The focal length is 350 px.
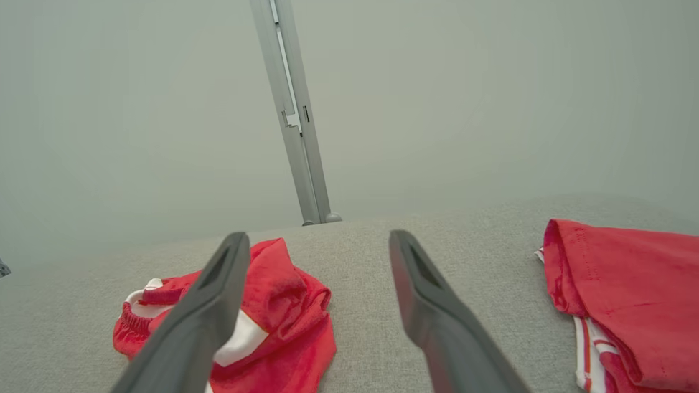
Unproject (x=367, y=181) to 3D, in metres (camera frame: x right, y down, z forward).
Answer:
(0.039, -0.034, 0.826)

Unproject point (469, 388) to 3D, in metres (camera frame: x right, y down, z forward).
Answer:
(0.022, 0.035, 0.065)

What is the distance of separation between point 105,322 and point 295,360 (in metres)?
0.248

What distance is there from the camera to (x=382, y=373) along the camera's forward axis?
261mm

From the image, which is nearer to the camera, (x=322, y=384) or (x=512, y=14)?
(x=322, y=384)

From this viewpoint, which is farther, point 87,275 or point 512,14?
point 512,14

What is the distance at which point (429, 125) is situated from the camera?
773mm

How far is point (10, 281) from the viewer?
520 mm

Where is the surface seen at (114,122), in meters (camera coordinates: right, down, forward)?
(-0.552, -0.175, 0.778)

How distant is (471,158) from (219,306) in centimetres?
77.6

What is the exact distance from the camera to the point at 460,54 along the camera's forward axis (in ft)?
2.360

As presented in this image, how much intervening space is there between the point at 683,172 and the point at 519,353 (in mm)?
776

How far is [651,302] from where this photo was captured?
270mm

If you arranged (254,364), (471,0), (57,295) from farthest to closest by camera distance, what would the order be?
(471,0) > (57,295) > (254,364)

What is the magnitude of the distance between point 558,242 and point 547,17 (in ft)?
1.766

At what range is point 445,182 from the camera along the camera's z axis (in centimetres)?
81.7

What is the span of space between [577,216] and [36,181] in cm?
117.3

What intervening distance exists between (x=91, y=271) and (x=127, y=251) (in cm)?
6.2

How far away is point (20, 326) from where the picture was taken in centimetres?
37.4

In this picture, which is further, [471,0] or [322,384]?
[471,0]

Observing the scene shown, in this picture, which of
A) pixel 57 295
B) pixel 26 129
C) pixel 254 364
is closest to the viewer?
pixel 254 364

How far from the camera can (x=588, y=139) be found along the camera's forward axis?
768 mm

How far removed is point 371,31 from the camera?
71.1 cm
